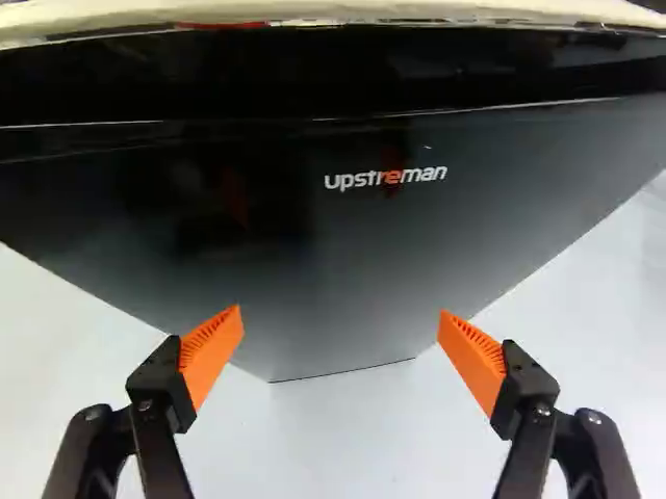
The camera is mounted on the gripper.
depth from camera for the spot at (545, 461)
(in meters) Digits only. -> 0.08
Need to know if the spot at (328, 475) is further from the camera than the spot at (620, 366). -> nope
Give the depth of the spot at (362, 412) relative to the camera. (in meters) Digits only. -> 0.70
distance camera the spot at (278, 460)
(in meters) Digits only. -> 0.63
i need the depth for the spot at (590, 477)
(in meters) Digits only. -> 0.08
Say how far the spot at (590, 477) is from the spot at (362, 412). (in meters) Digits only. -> 0.71
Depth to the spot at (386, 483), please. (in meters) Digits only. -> 0.61
